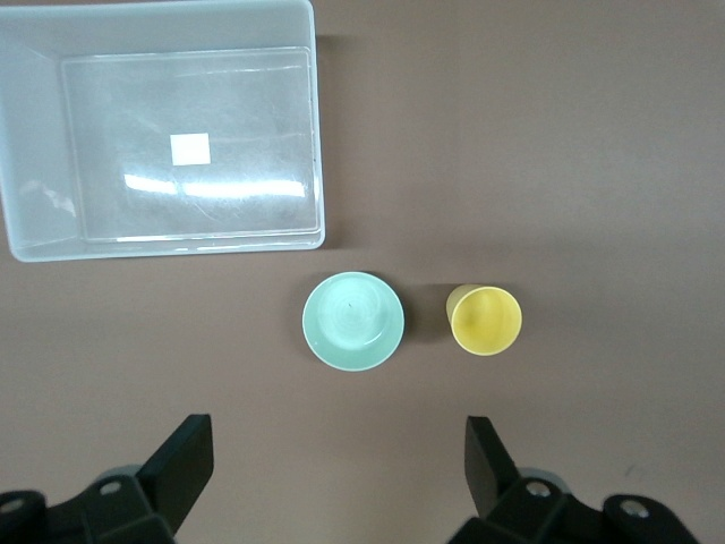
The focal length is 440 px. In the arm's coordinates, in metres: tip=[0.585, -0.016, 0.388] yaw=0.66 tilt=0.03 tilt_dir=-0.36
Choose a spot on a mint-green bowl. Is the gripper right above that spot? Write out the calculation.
Mint-green bowl: at (354, 320)
Spot straight below the gripper: (354, 292)
Gap right in the image ≈ -0.001 m
Gap up in the image ≈ -0.036 m
Image right, in the arm's axes = (cos(yaw), sin(yaw)) = (cos(0.66), sin(0.66)) = (0.790, 0.613)
Image up, in the arm's axes = (-sin(yaw), cos(yaw)) = (-0.613, 0.790)
Move = gap right × image right + gap up × image up = -0.001 × (0.790, 0.613) + (-0.036) × (-0.613, 0.790) = (0.021, -0.029) m
New position = tip + move = (0.585, -0.016) + (0.021, -0.029) = (0.606, -0.045) m
Length of the move = √(0.021² + (-0.029)²) = 0.036 m
Lined up (within 0.02 m)? 0.036 ≥ 0.02, so no
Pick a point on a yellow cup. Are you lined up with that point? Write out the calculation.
Yellow cup: at (484, 312)
Spot straight below the gripper: (354, 292)
Gap right in the image ≈ 0.160 m
Gap up in the image ≈ -0.025 m
Image right, in the arm's axes = (cos(yaw), sin(yaw)) = (cos(0.66), sin(0.66)) = (0.790, 0.613)
Image up, in the arm's axes = (-sin(yaw), cos(yaw)) = (-0.613, 0.790)
Move = gap right × image right + gap up × image up = 0.160 × (0.790, 0.613) + (-0.025) × (-0.613, 0.790) = (0.142, 0.078) m
New position = tip + move = (0.585, -0.016) + (0.142, 0.078) = (0.727, 0.062) m
Length of the move = √(0.142² + 0.078²) = 0.162 m
Lined up (within 0.02 m)? 0.162 ≥ 0.02, so no
